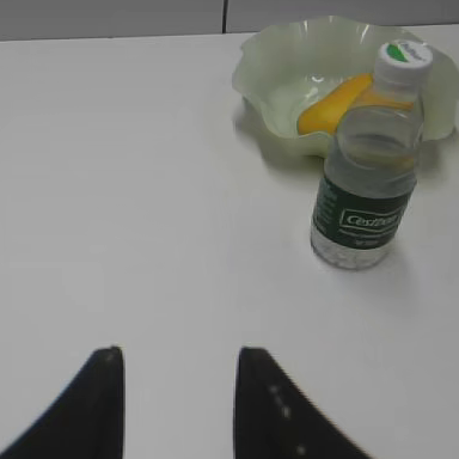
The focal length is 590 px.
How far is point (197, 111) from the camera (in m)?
0.597
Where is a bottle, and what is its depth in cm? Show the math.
Position in the image: (368, 182)
Opposite edges: (333, 144), (415, 163)
Size in the image = √((415 - 333)² + (163 - 144)²) = 84 px
Physical size ≈ 5.4 cm
Distance from the camera = focal length · physical size / size in the image = 590 · 5.4 / 84 = 37.9 cm
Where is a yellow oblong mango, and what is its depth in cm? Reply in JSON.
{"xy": [323, 116], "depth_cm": 52.1}
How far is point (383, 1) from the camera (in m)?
0.700
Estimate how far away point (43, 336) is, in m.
0.412
